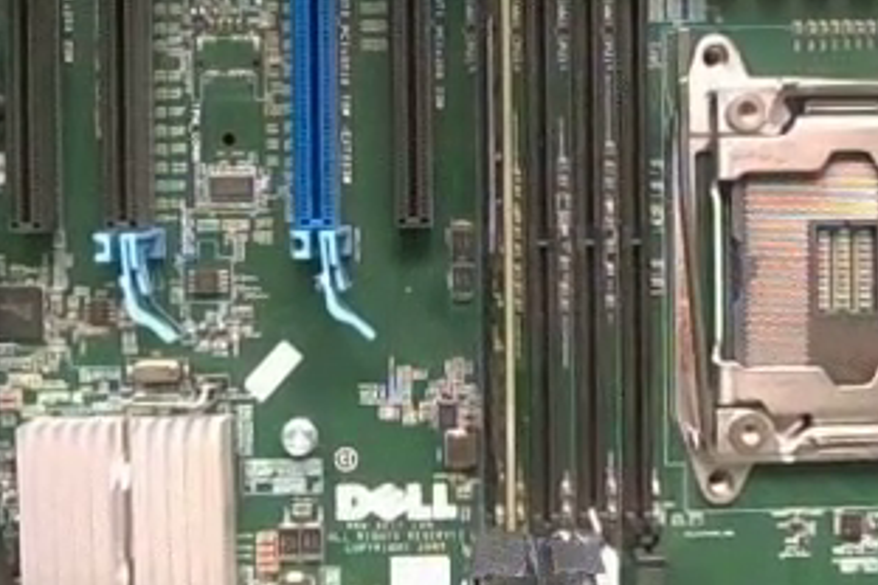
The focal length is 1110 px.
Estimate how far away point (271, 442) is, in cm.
24.4
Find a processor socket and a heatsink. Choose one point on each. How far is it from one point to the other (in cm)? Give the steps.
Processor socket: pixel (851, 254), depth ≈ 24.5 cm
Heatsink: pixel (122, 516), depth ≈ 23.5 cm
Offset in the image plane ≈ 16.8 cm
Depth offset = 24.5 − 23.5 = 1.0 cm
Total distance = √(offset in the image plane² + depth offset²) = √(16.8² + 1.0²) = 16.8 cm
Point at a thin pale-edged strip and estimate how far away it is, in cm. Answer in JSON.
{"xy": [510, 198], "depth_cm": 23.9}
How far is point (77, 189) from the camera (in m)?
0.242
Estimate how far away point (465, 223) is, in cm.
24.4
